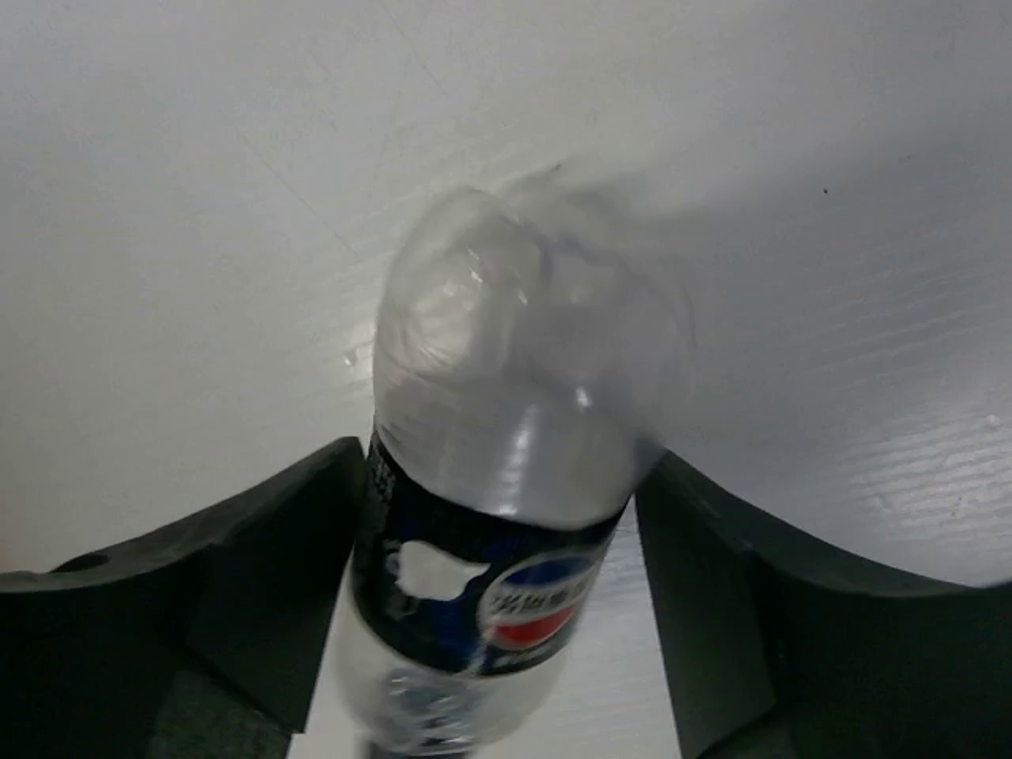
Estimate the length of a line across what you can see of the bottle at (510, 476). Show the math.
Physical span ≈ 5.6 cm
Edges: (368, 459), (632, 492)
Span in pixels = √((632 − 368)² + (492 − 459)²) = 266 px
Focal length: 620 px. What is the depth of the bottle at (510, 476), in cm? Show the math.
Depth = focal length × physical span / span in pixels = 620 × 5.6 / 266 = 13.1 cm
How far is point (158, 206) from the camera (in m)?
0.172
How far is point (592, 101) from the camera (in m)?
0.142
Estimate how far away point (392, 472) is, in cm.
12.0
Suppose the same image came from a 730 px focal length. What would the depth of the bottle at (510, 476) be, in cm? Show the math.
Depth = focal length × physical span / span in pixels = 730 × 5.6 / 266 = 15.4 cm
